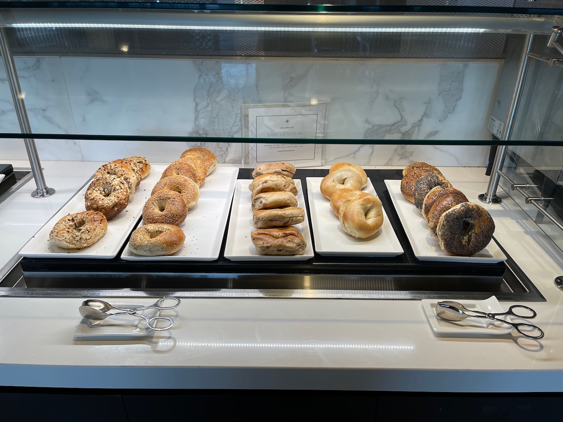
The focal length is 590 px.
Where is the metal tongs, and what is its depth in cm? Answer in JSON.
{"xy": [460, 315], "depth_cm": 104.5}
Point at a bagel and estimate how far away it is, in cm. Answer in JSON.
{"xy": [465, 229], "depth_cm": 112.6}
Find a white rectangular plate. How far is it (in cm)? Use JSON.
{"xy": [108, 239], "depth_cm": 118.1}
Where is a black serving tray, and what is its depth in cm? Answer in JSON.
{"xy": [274, 270], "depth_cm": 114.0}
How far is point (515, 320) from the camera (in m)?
1.055
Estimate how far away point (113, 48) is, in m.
1.197
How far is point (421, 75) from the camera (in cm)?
103.2
